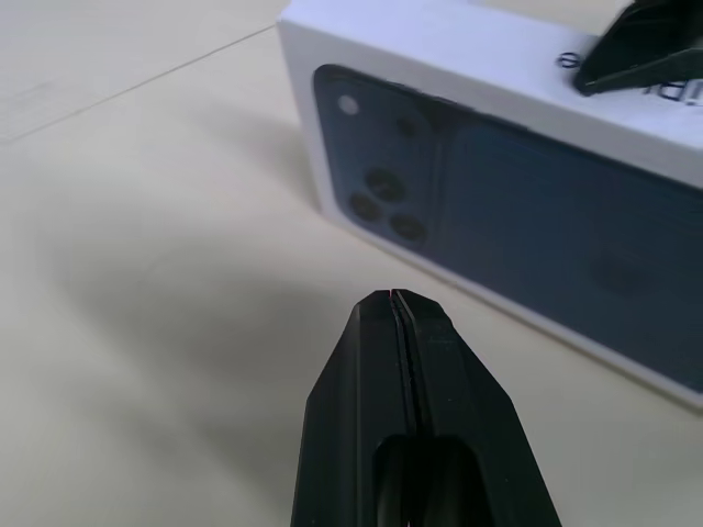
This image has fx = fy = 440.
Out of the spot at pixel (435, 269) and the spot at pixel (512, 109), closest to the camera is the spot at pixel (512, 109).
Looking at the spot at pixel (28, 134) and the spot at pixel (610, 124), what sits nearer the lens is the spot at pixel (610, 124).
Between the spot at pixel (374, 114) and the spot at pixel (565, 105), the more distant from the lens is the spot at pixel (374, 114).
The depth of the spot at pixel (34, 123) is 21 cm.
